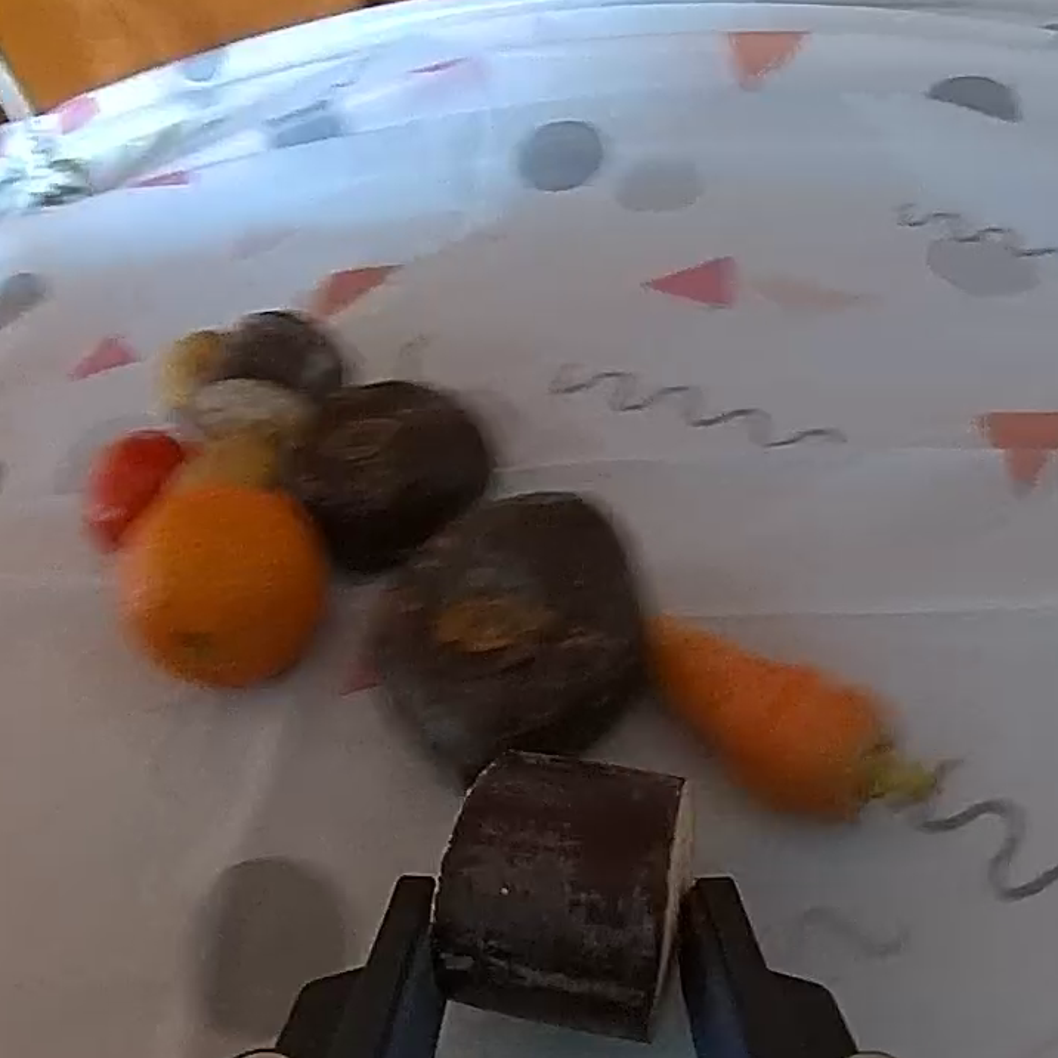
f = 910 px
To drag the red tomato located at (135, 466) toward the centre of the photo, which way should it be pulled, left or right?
right

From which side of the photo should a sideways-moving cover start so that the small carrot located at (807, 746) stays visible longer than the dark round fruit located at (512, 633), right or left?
left

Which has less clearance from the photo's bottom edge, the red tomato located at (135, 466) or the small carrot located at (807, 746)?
the small carrot

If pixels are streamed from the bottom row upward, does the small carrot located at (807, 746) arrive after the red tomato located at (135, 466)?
no

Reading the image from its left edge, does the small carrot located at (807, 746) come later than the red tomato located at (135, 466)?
yes

